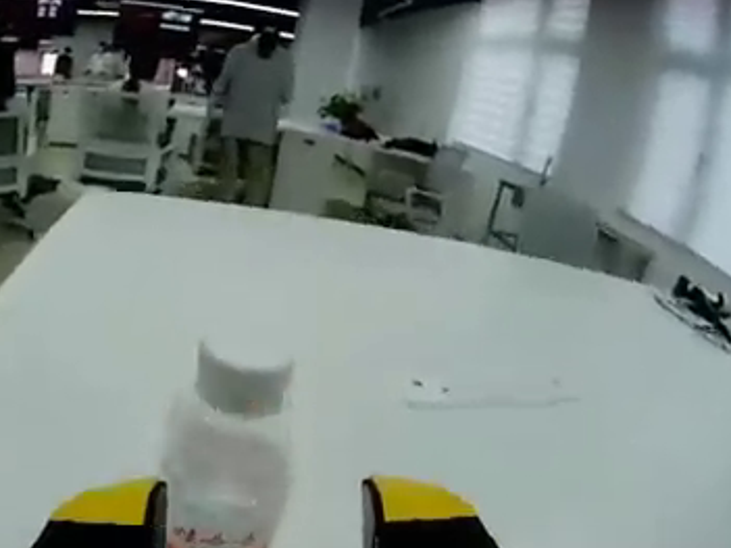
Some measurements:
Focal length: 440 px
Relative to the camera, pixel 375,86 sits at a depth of 5860 millimeters.
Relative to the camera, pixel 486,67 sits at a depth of 3874 millimeters.
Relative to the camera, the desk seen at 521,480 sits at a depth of 374 millimeters.
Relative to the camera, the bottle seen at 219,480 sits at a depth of 136 millimeters.
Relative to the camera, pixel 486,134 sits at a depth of 3874 millimeters.
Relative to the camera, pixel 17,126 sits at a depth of 1561 millimeters.
